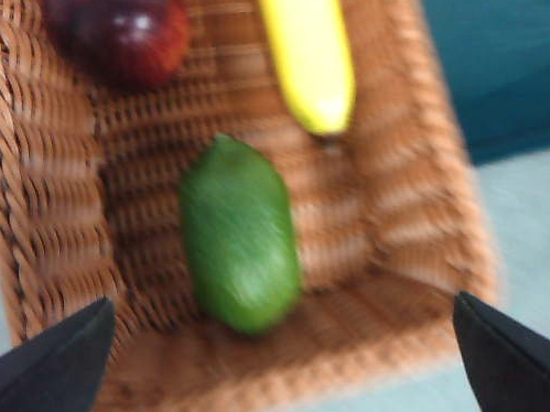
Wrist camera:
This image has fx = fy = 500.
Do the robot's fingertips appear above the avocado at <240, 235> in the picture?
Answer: No
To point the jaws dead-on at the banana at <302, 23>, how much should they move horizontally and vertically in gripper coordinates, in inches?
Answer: right by 0.3; up by 2.4
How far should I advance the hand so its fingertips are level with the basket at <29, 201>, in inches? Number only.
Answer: 3.2
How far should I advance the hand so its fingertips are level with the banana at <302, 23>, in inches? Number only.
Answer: 6.1
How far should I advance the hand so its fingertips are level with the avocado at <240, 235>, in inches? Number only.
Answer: 3.3
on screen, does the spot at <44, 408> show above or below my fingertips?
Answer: Below
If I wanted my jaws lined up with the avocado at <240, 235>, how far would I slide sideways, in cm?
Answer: left by 2.0
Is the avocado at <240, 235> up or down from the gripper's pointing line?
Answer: down
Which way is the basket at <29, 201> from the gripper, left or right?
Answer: left
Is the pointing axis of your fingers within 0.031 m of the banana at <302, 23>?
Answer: No
